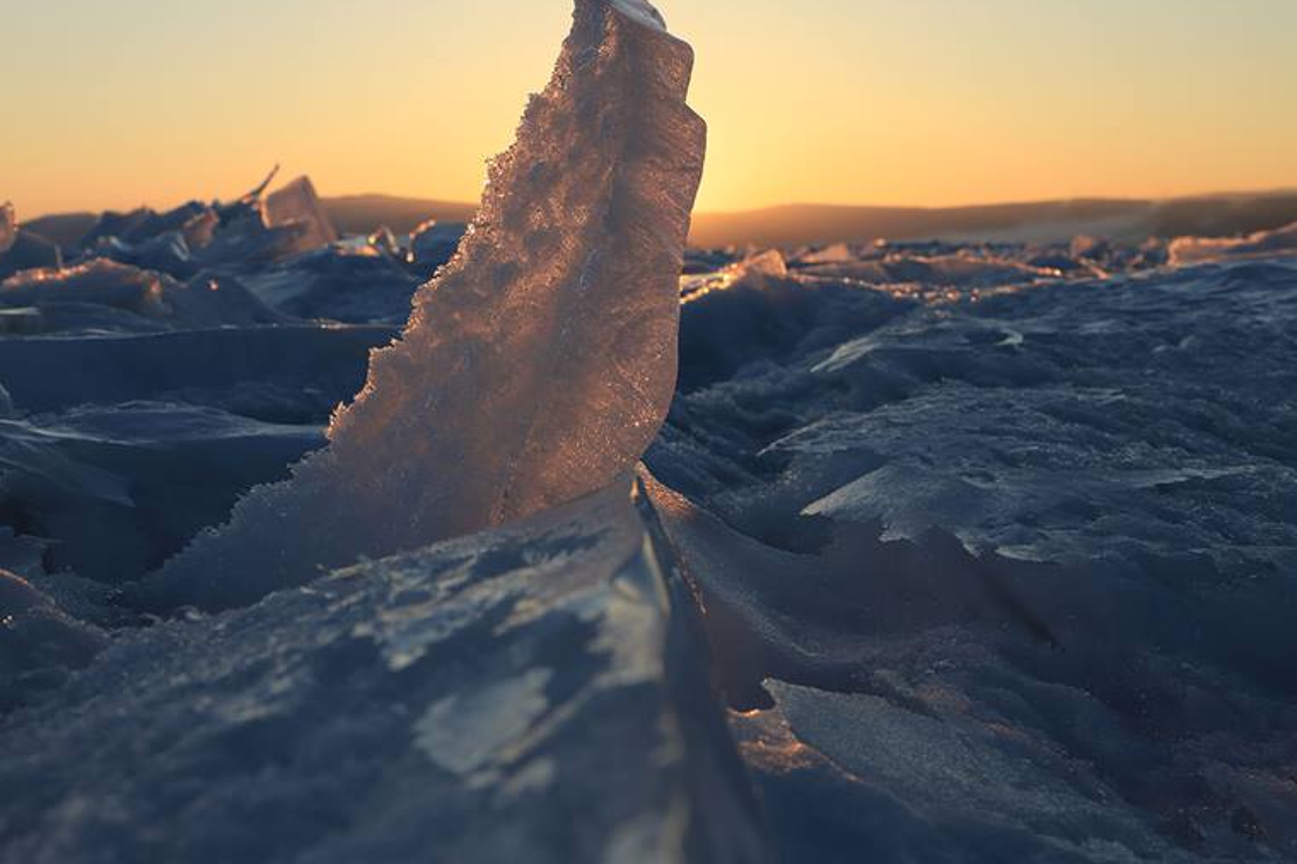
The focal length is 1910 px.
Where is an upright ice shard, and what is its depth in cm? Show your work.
Pixel: (511, 326)
Endpoints: (234, 603), (690, 50)
Size in the image = sqrt((690 - 234)**2 + (603 - 50)**2) = 717 px
Physical size ~ 58.0 cm
Depth = focal length * physical size / size in the image = 1910 * 58.0 / 717 = 154.5 cm
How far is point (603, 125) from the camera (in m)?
1.54
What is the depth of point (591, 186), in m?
1.54
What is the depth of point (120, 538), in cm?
183.7
